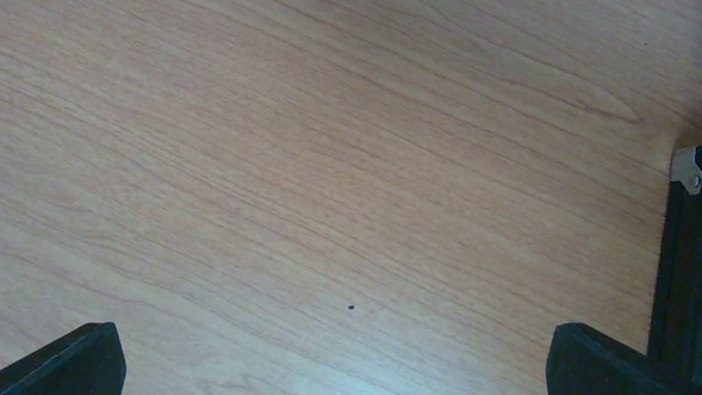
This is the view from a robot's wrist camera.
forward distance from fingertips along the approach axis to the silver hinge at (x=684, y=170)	0.12 metres
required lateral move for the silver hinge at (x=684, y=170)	right
